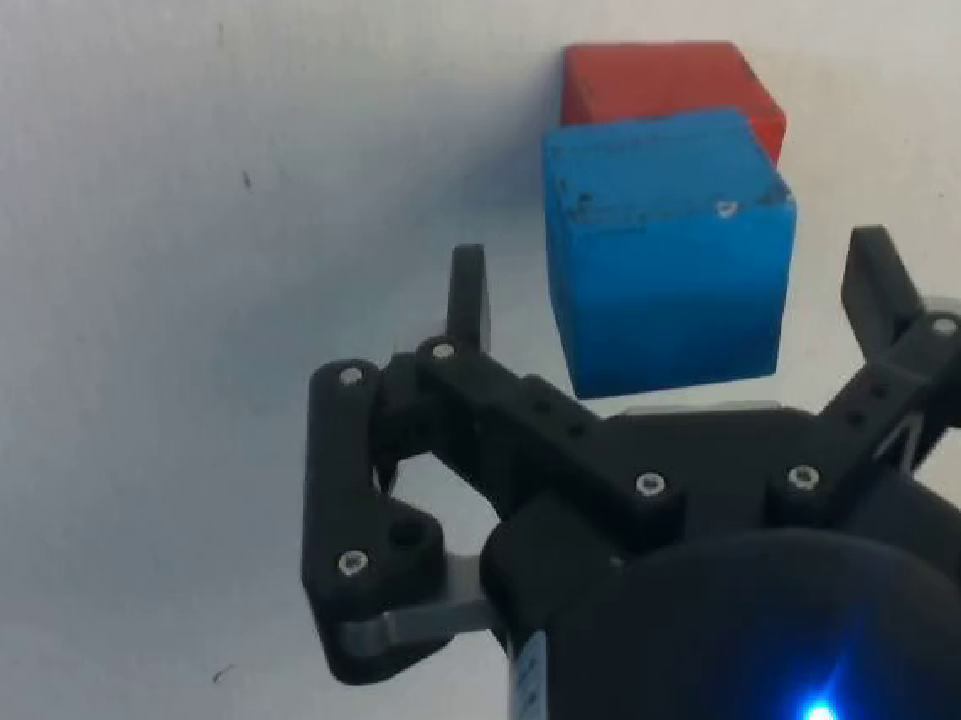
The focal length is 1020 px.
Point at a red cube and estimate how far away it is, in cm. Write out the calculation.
Location: (671, 90)
Edge pixels: (563, 67), (780, 109)
Span in the image = √((780 − 563)² + (109 − 67)²) = 221 px
Physical span ≈ 6.1 cm
Depth = focal length × physical span ÷ span in the image = 1020 × 6.1 ÷ 221 = 28.2 cm
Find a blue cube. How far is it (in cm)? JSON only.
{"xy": [671, 243], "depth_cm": 20.2}
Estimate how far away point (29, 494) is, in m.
0.374
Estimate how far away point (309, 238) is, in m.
0.321
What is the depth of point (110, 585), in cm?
41.1
